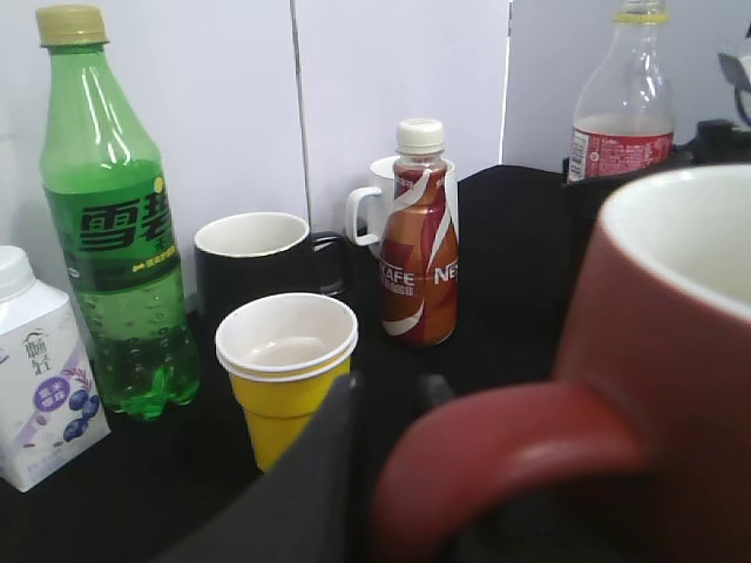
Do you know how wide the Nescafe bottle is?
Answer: Somewhere near 4.9 cm.
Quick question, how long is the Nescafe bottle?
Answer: 16.0 cm.
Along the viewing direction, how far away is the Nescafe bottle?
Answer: It's about 39.3 cm away.
